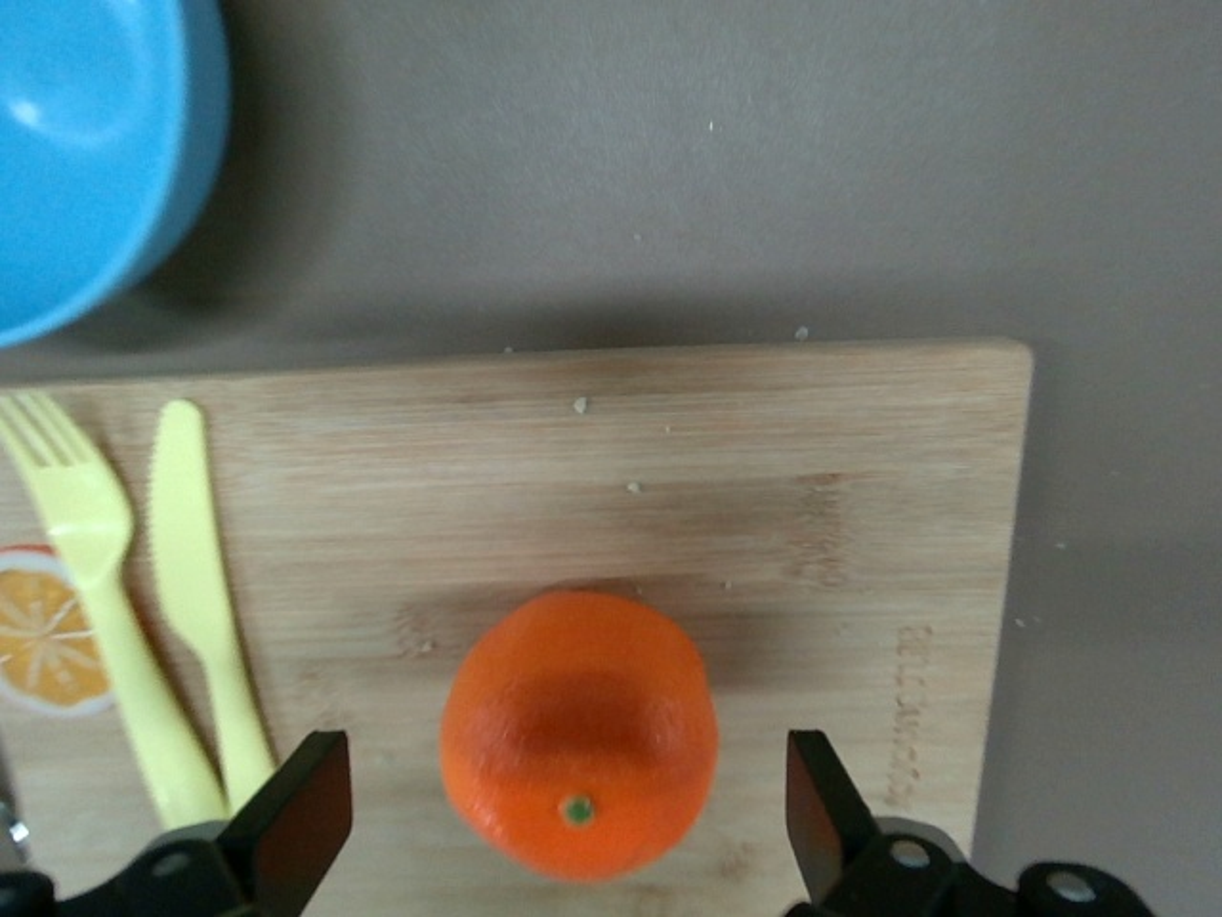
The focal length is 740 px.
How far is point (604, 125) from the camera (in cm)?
19.1
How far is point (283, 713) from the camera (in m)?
0.234
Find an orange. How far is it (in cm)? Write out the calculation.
Pixel: (577, 734)
Endpoints: (537, 870), (627, 598)
Size in the image = √((627 − 537)² + (870 − 598)²) = 287 px
Actual size ≈ 7.0 cm
Depth = focal length × actual size ÷ size in the image = 740 × 7.0 ÷ 287 = 18.0 cm
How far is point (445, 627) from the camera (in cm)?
22.4
